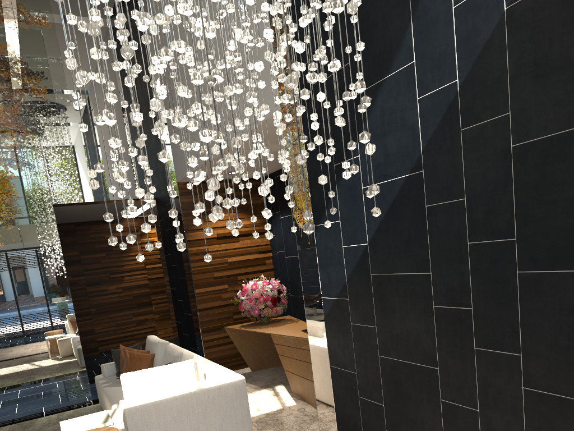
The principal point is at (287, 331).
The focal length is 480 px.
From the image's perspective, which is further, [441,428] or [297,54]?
[297,54]

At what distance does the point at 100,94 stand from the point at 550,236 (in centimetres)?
736

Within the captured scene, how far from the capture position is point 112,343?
10589mm

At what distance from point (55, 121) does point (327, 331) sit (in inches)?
230

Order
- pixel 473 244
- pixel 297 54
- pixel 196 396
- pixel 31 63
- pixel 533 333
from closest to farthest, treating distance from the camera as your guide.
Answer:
pixel 533 333
pixel 473 244
pixel 297 54
pixel 196 396
pixel 31 63

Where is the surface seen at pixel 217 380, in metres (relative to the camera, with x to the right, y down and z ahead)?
(-0.60, 0.42, 4.15)

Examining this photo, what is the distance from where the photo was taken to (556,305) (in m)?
2.10

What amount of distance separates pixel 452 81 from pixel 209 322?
5210 mm

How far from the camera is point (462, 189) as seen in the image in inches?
95.5

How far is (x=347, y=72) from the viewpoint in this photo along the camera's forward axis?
3.03m

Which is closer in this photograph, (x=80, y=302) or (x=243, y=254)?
(x=243, y=254)

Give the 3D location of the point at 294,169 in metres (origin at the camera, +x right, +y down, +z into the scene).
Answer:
(0.06, -1.29, 3.83)

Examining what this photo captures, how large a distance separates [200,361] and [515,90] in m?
3.06

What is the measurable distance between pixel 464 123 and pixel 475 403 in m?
1.43

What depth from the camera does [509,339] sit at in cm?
235

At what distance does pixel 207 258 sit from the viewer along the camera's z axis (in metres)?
2.20

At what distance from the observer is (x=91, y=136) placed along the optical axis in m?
7.36

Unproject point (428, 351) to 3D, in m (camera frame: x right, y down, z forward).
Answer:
(0.84, 0.12, 2.86)

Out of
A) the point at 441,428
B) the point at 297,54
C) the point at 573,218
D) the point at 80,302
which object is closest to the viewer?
the point at 573,218

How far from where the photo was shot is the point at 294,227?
2.77 metres

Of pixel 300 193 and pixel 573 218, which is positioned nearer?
pixel 573 218

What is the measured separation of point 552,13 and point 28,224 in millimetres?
6223

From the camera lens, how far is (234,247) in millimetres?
7122
